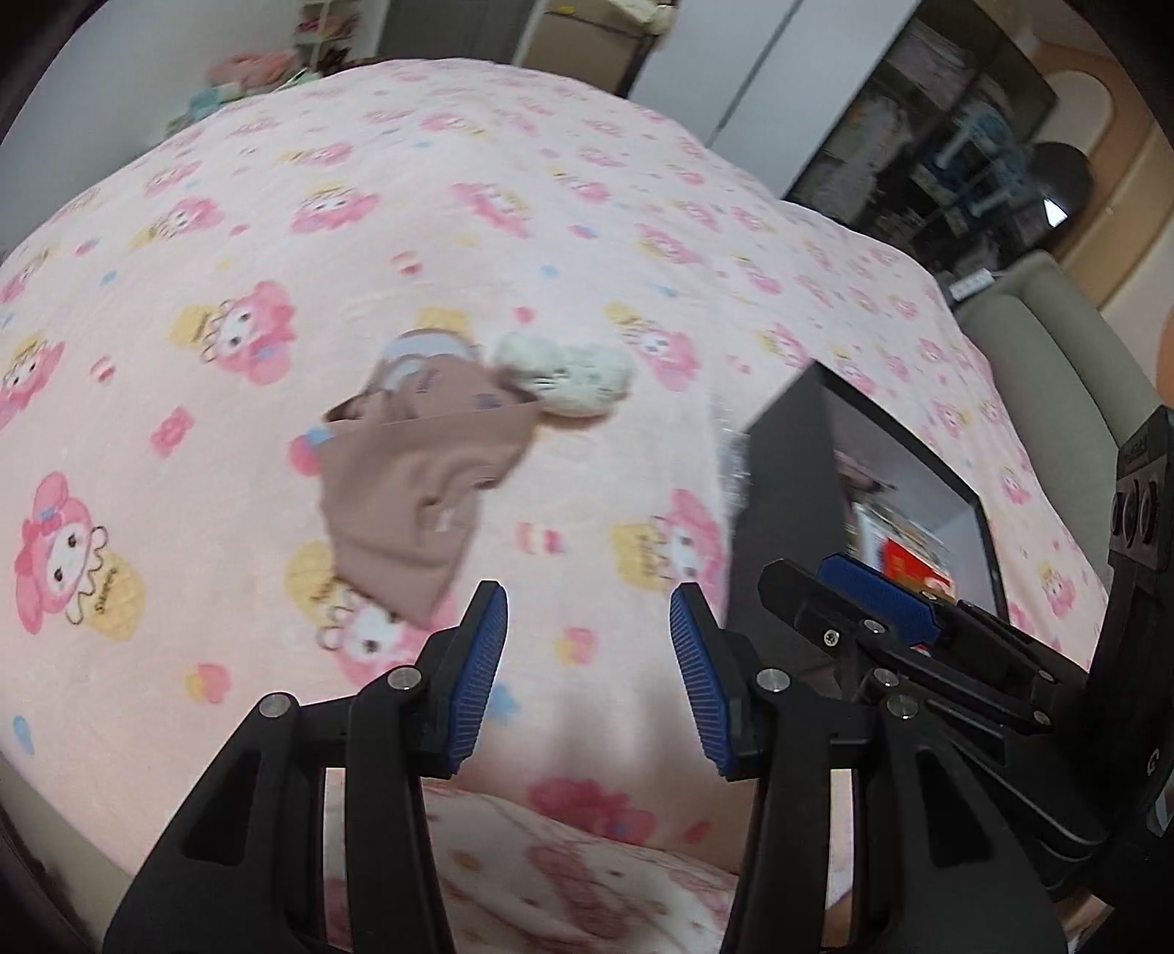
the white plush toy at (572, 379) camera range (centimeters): 28.9
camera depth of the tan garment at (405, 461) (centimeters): 23.5
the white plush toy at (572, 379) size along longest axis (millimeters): 93
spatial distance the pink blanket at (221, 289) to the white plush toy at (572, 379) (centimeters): 27.4
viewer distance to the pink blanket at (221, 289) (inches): 9.0
